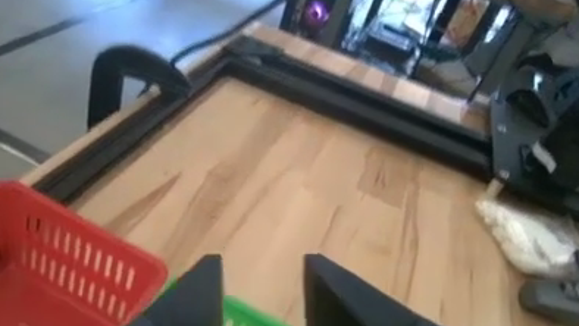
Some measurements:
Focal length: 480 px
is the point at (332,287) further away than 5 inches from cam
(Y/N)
N

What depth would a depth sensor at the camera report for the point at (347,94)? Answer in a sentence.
It's about 22.6 inches away.

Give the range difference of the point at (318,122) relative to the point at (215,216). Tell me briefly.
Roughly 6.5 inches.

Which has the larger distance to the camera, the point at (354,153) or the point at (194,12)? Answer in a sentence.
The point at (194,12) lies farther out.

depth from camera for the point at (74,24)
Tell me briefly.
Somewhere near 97.9 inches.

